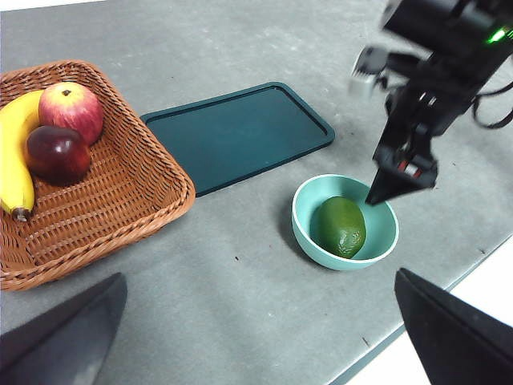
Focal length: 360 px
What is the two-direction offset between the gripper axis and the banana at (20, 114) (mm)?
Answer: 282mm left, 8mm up
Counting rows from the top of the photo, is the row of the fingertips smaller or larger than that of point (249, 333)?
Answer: smaller
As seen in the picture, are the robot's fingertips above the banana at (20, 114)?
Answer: no
